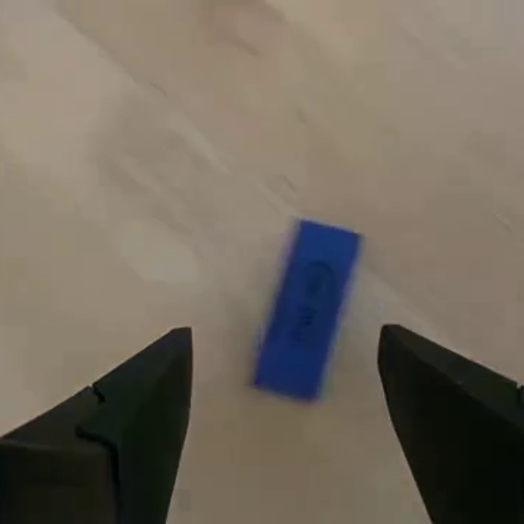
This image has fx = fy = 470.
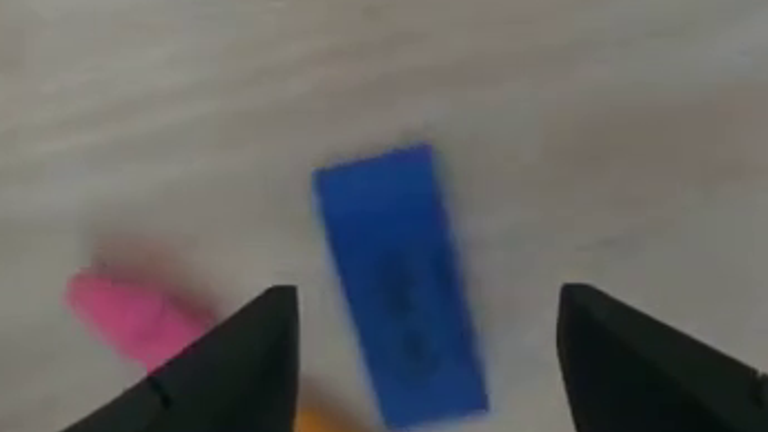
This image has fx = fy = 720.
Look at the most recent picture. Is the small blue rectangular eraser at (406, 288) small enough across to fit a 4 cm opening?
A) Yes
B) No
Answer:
A)
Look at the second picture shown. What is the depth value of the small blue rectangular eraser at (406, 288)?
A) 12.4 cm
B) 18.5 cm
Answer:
A)
